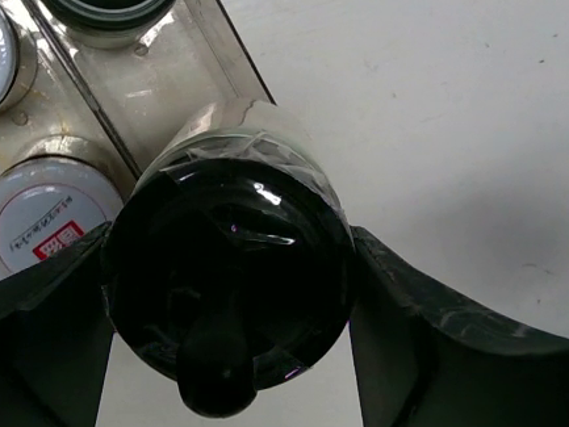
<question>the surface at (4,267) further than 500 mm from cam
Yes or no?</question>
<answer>no</answer>
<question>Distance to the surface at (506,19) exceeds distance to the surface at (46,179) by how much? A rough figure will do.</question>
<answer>That's about 172 mm.</answer>
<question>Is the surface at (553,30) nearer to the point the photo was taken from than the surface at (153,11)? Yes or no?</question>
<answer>no</answer>
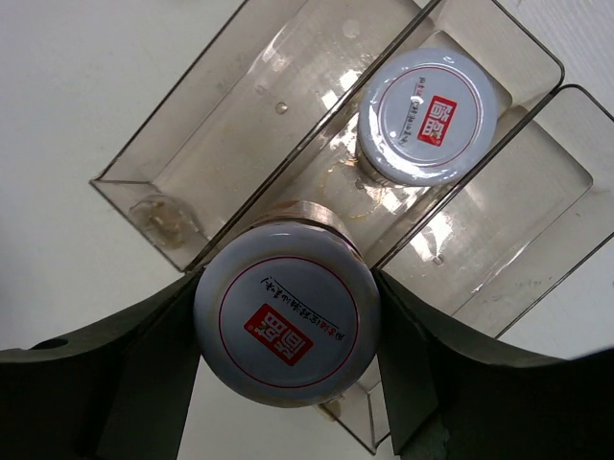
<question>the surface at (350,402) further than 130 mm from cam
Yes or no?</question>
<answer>yes</answer>
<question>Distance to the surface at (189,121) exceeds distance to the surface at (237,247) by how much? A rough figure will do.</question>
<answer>That's about 153 mm.</answer>
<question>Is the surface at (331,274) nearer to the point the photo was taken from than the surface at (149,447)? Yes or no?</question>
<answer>no</answer>
